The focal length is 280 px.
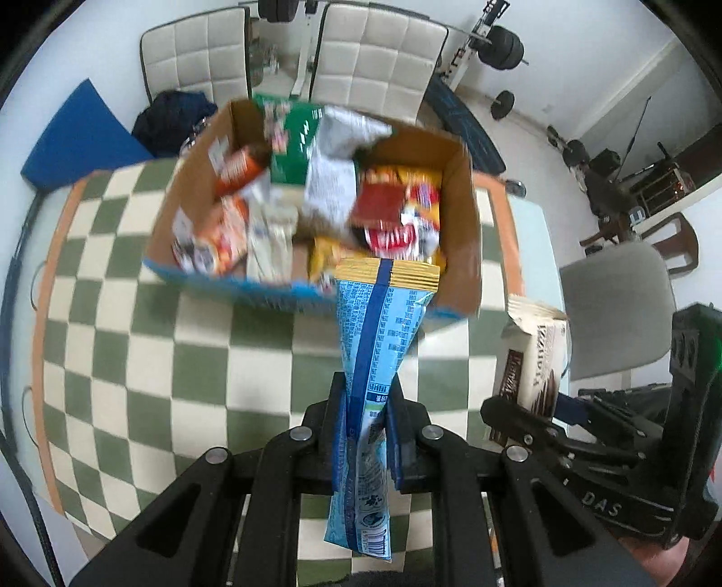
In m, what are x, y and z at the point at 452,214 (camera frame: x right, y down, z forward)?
(0.117, -0.120, 0.334)

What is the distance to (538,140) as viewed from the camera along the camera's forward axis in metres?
1.766

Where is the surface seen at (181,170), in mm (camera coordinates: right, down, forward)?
(-198, -149, 228)

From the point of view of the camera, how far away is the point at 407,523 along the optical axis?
0.959 feet

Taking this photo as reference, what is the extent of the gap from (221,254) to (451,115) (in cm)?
159.2

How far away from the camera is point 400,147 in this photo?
0.335 meters

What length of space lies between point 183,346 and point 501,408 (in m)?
0.338

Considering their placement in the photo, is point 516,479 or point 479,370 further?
point 479,370

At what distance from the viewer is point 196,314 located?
0.992ft

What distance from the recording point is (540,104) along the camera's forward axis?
1556mm

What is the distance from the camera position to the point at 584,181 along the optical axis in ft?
5.639

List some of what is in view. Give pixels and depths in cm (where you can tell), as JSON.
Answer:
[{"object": "blue mat", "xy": [81, 136]}, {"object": "open cardboard box", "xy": [460, 217], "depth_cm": 31.2}, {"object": "cookie pack", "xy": [535, 357], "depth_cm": 13.1}, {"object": "light-blue snack packet", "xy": [384, 325], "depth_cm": 10.4}, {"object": "green-and-cream checkered cloth", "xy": [149, 361], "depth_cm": 27.4}, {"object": "grey chair", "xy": [618, 307]}]

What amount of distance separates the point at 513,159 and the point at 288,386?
81.52 inches

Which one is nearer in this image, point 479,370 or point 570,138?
point 479,370

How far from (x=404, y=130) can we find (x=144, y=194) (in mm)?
410

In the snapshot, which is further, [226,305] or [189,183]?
[226,305]

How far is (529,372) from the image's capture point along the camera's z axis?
0.130m

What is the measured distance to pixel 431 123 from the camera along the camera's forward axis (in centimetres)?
146.0
